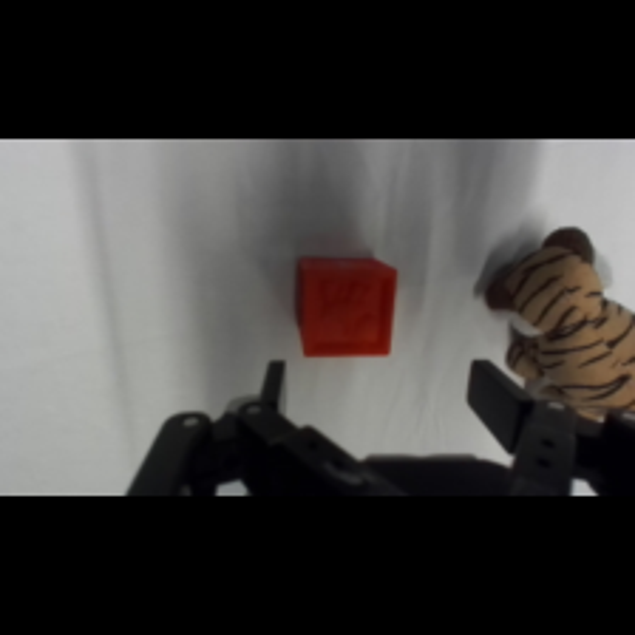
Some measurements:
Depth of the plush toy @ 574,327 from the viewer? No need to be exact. 21 cm
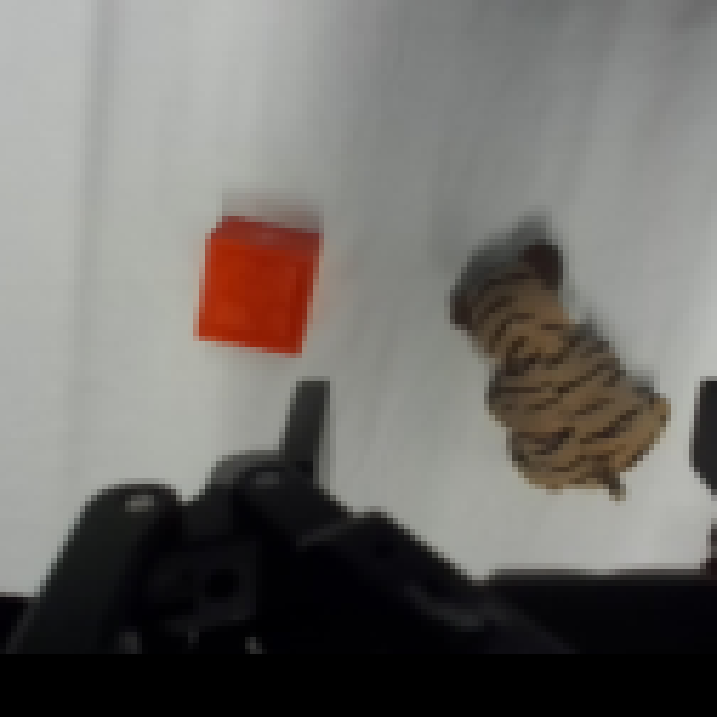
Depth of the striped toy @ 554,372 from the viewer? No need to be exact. 35 cm
